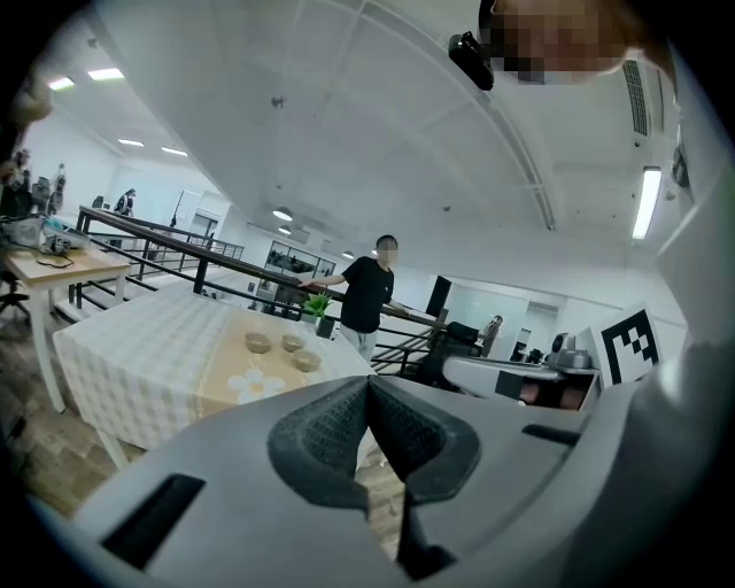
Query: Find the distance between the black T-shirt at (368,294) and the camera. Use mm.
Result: Looks like 1418 mm.
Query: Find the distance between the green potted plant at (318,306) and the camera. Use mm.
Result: Looks like 989 mm.
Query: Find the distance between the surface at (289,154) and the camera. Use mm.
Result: Looks like 2947 mm.
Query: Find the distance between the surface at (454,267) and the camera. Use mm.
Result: Looks like 3766 mm.
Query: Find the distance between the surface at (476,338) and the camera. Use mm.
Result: Looks like 1507 mm.
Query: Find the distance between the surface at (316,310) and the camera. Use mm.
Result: Looks like 979 mm.
